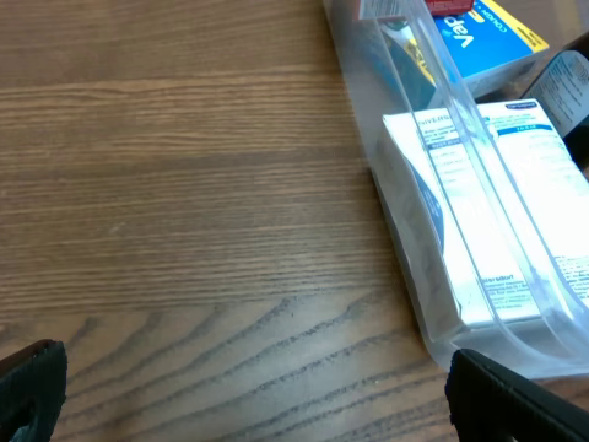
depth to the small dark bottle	0.181 m
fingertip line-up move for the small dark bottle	0.153 m right, then 0.048 m up
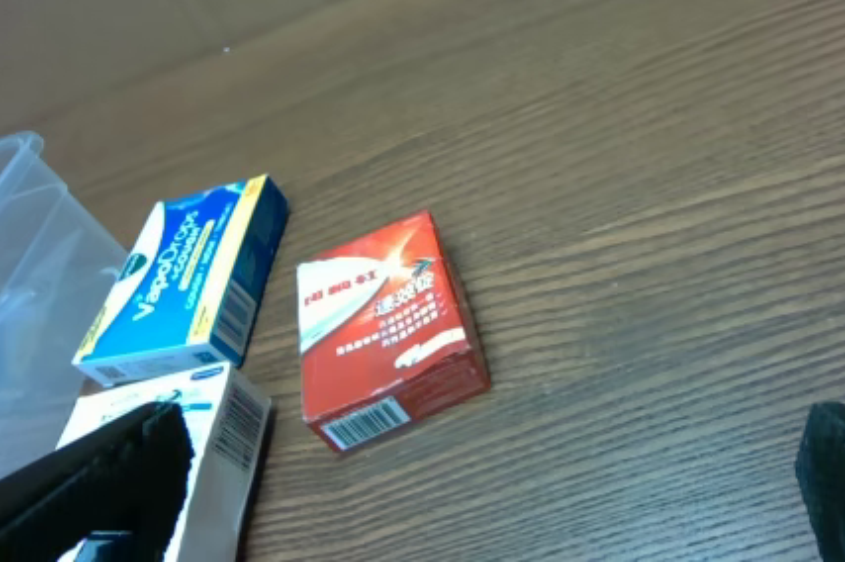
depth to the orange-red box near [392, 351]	0.252 m
